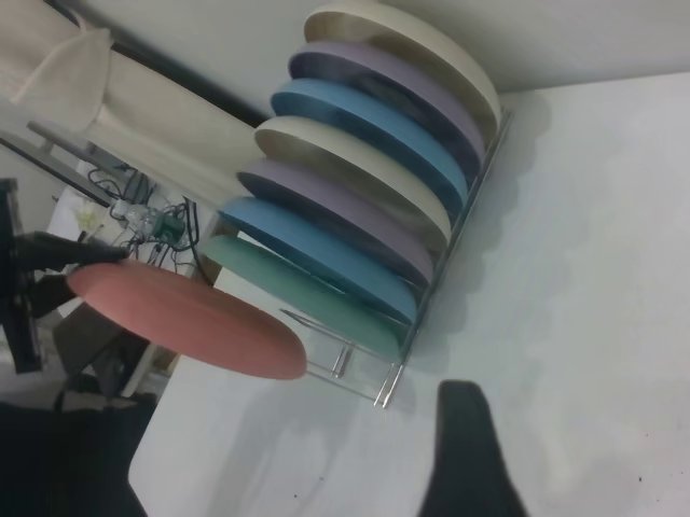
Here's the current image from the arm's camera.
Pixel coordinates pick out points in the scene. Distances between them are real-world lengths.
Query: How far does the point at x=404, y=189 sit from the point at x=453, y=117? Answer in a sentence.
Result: The Euclidean distance from the point at x=453, y=117 to the point at x=404, y=189 measures 7.1 cm.
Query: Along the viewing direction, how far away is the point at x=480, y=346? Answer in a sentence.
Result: From where the picture was taken, the point at x=480, y=346 is about 53.7 cm away.
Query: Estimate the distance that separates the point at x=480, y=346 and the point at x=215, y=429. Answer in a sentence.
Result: The point at x=480, y=346 and the point at x=215, y=429 are 41.8 cm apart.
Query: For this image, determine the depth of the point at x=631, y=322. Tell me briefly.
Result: The depth of the point at x=631, y=322 is 44.2 cm.
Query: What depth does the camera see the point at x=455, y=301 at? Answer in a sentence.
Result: The distance from the camera to the point at x=455, y=301 is 58.4 cm.
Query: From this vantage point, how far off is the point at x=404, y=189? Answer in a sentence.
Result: Seen from the camera, the point at x=404, y=189 lies at a depth of 48.8 cm.
